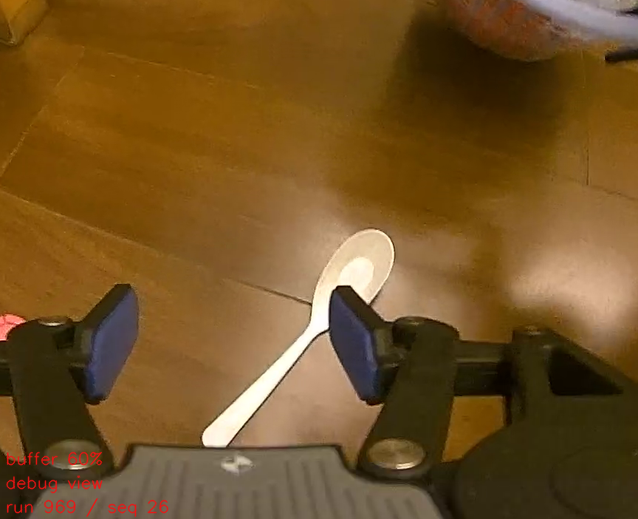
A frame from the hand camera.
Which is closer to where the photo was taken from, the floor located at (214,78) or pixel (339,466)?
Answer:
In the depth comparison of the floor located at (214,78) and pixel (339,466), the closer one is pixel (339,466).
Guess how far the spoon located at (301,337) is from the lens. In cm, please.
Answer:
The z-distance from the camera to the spoon located at (301,337) is 32.4 cm.
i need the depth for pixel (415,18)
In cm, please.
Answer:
In camera coordinates, pixel (415,18) has a depth of 44.1 cm.
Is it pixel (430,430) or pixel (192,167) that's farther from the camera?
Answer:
Of pixel (430,430) and pixel (192,167), the more distant from the viewpoint is pixel (192,167).
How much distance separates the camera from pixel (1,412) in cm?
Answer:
Looking through the camera, pixel (1,412) is about 29.6 cm away.
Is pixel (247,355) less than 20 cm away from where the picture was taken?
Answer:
no
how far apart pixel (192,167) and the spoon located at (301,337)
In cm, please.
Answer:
Pixel (192,167) and the spoon located at (301,337) are 14.2 cm apart.
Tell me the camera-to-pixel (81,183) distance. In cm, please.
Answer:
Measured from the camera, pixel (81,183) is 36.2 cm away.
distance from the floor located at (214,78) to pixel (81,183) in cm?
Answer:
The direct distance between the floor located at (214,78) and pixel (81,183) works out to 13.0 cm.
